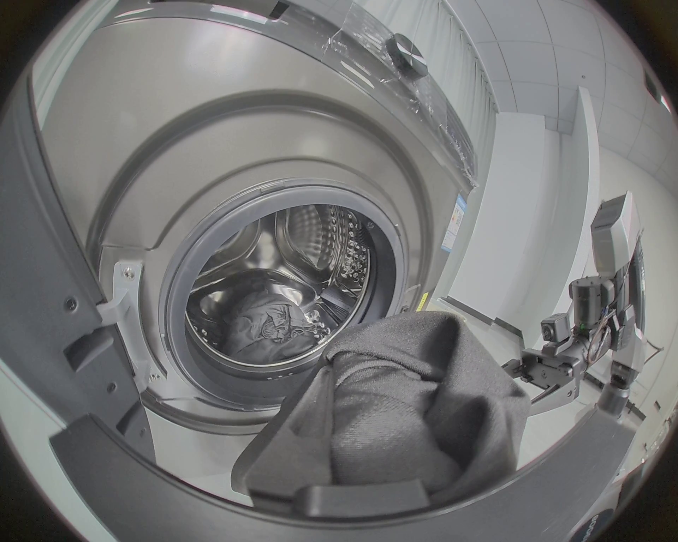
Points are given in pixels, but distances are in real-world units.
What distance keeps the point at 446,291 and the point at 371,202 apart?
248.4 cm

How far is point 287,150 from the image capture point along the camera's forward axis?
12.7cm

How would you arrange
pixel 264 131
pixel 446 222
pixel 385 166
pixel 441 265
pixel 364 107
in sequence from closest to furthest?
pixel 264 131 → pixel 364 107 → pixel 385 166 → pixel 446 222 → pixel 441 265

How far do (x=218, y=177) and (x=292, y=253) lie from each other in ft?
1.216

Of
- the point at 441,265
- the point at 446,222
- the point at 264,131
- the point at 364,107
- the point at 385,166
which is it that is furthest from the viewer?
the point at 441,265

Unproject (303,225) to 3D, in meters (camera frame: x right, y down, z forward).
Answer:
(-0.092, -0.121, 0.474)

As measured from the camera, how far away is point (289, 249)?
463 mm

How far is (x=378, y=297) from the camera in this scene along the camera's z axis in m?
0.320

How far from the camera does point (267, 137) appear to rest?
0.114 metres

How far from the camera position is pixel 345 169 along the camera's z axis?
162 millimetres

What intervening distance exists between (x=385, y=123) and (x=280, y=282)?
1.444 ft

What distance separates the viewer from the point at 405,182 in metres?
0.208

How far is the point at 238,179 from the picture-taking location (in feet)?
0.380

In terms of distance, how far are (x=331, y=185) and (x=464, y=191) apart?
0.999ft

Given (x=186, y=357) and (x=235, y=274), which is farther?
(x=235, y=274)

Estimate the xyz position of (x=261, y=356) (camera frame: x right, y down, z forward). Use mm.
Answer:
(-164, 182, 350)

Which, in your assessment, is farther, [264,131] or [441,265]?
[441,265]

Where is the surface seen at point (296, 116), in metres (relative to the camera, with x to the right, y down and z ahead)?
(-0.033, -0.121, 0.116)

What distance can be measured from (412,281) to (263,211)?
0.899 feet

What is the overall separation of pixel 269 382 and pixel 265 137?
0.330 metres

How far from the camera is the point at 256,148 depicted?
0.373ft

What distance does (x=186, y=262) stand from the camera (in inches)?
4.37

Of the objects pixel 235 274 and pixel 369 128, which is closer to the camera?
pixel 369 128
